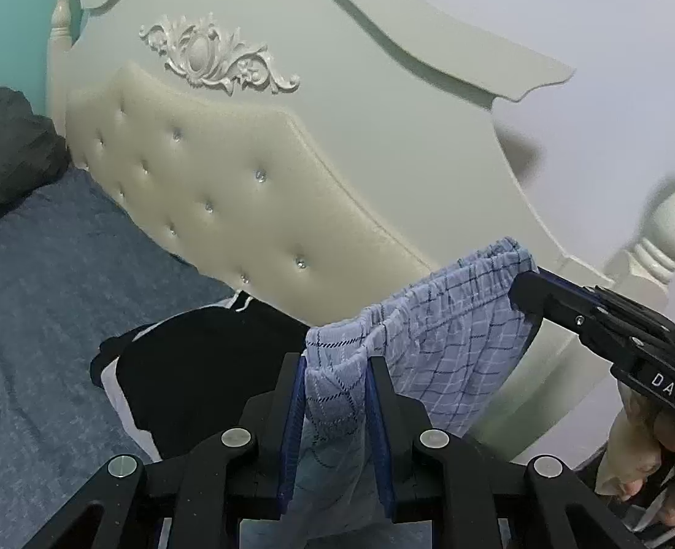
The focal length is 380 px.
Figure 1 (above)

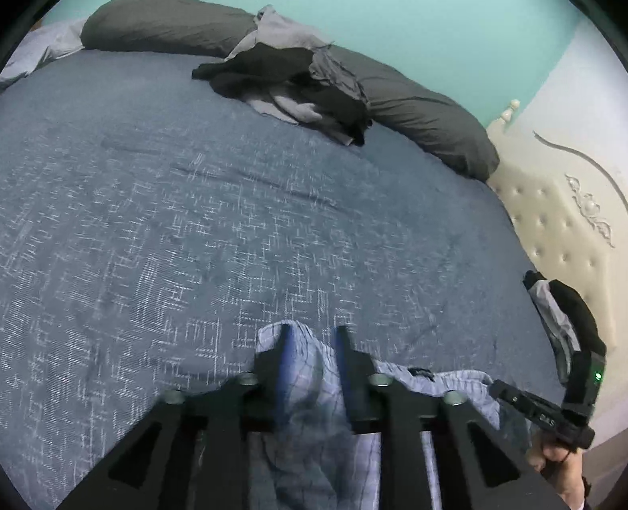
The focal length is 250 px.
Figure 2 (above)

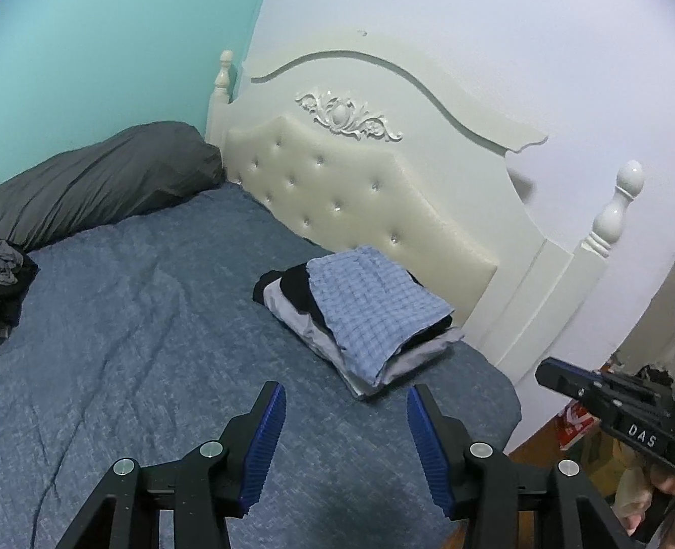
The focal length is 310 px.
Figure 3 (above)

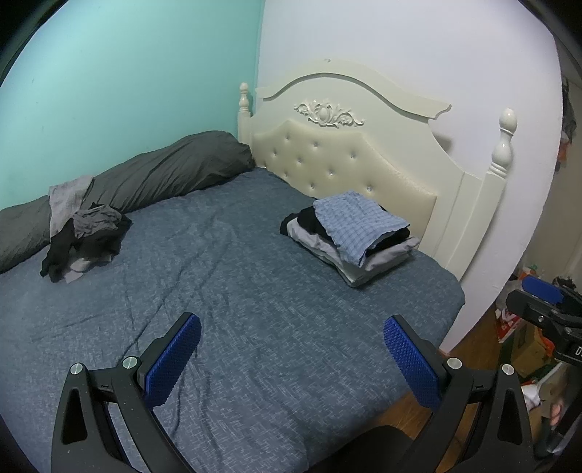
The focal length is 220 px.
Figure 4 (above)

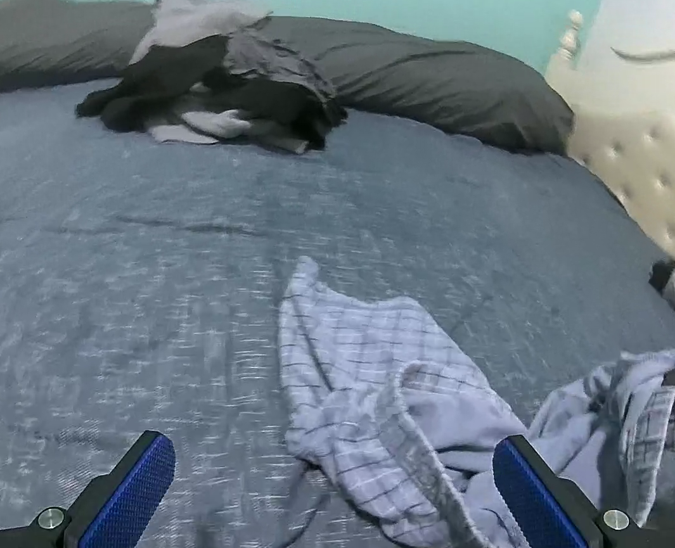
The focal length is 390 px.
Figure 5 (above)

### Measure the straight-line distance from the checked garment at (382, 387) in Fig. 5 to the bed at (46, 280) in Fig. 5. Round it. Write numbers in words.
Twenty-five centimetres.

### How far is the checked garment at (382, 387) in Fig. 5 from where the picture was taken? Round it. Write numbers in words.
Twenty-two centimetres.

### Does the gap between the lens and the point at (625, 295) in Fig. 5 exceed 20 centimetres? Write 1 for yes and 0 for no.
1

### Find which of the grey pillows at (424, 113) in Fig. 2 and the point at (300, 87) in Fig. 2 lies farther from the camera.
The grey pillows at (424, 113) in Fig. 2.

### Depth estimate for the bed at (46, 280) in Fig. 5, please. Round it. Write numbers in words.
Twenty-three centimetres.

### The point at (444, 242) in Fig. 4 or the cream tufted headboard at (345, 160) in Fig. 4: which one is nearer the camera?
The point at (444, 242) in Fig. 4.

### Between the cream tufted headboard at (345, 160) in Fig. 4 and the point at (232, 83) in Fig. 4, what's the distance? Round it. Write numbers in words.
Ninety-five centimetres.

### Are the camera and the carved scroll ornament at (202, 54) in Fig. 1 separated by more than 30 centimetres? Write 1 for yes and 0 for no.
1

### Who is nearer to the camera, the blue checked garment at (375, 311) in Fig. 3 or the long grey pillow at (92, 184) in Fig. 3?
The blue checked garment.

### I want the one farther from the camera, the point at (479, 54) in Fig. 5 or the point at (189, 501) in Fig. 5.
The point at (479, 54) in Fig. 5.

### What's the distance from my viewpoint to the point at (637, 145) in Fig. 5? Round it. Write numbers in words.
Eighty-one centimetres.

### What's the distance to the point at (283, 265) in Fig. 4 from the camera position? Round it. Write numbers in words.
Sixty-seven centimetres.

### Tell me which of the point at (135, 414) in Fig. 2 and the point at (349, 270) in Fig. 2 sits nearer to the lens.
The point at (135, 414) in Fig. 2.

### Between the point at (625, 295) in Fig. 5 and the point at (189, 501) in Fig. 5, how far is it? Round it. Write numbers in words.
Sixty-two centimetres.

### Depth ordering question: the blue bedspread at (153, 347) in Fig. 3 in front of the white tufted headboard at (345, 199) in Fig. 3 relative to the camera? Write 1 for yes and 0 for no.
1

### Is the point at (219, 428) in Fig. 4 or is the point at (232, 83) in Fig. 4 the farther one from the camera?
The point at (232, 83) in Fig. 4.

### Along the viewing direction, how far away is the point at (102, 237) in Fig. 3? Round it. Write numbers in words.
Seventy-five centimetres.

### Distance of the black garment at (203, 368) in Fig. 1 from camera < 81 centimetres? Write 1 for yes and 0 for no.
1

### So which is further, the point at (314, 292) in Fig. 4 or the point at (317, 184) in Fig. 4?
The point at (317, 184) in Fig. 4.

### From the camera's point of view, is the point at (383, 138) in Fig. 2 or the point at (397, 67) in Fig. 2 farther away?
The point at (397, 67) in Fig. 2.

